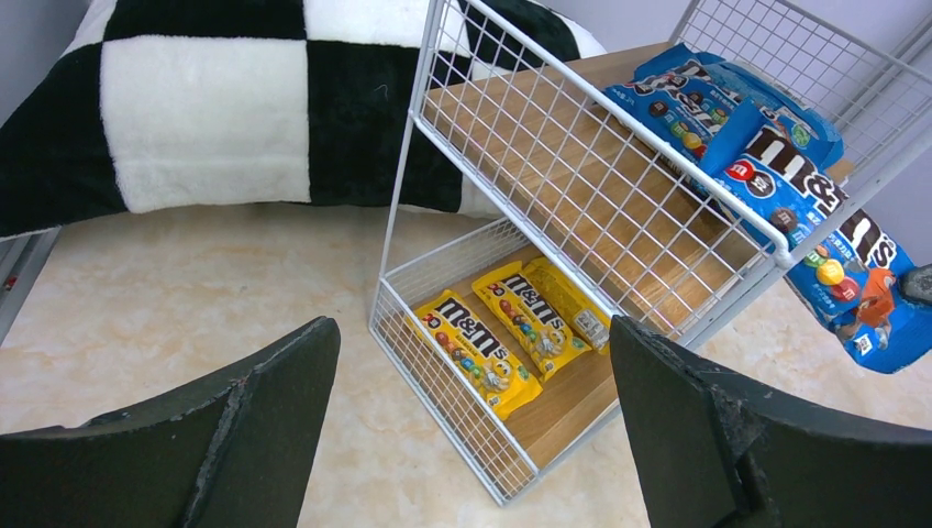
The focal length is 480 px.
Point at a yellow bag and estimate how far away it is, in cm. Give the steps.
Location: (502, 288)
Endpoints: (495, 271), (567, 363)
Span in pixels = √((567 − 495)² + (363 − 271)²) = 117 px
Real span ≈ 12.2 cm
Depth = focal length × real span ÷ span in pixels = 480 × 12.2 ÷ 117 = 50.1 cm
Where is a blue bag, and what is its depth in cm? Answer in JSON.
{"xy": [843, 279], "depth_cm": 20.8}
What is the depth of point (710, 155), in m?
0.21
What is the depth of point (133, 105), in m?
0.37
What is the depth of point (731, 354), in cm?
55.6
